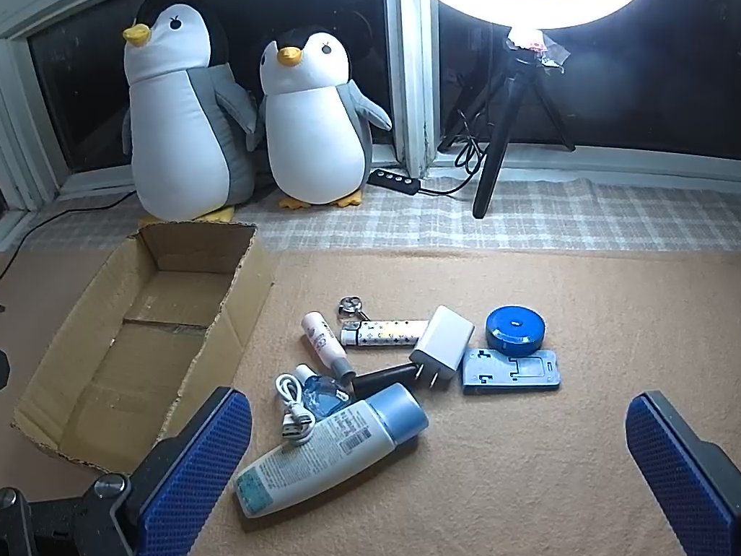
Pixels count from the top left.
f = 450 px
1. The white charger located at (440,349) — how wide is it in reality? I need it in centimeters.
I'd estimate 3.5 cm.
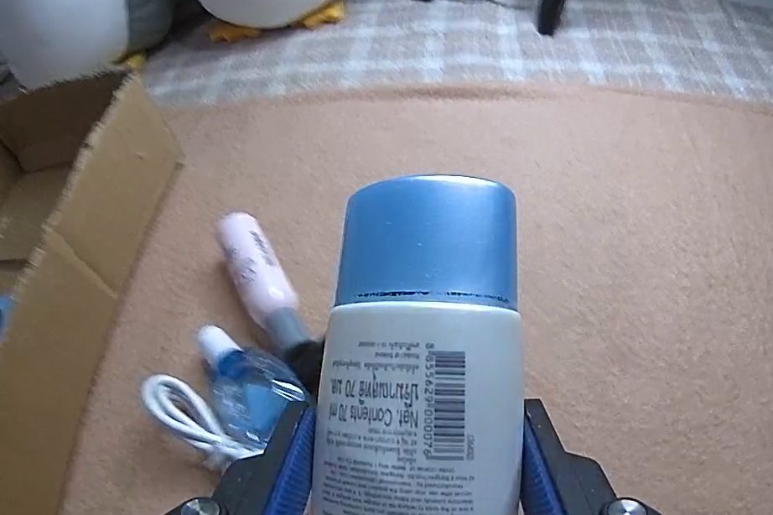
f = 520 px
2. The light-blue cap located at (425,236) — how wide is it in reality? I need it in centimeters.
I'd estimate 2.7 cm.
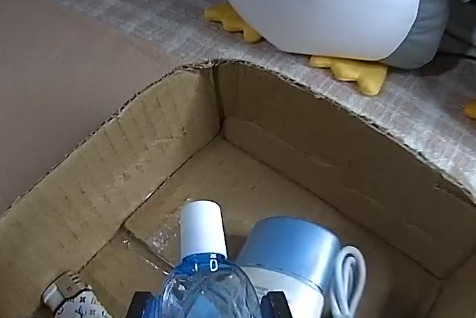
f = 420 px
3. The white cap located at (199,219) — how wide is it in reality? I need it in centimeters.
I'd estimate 1.3 cm.
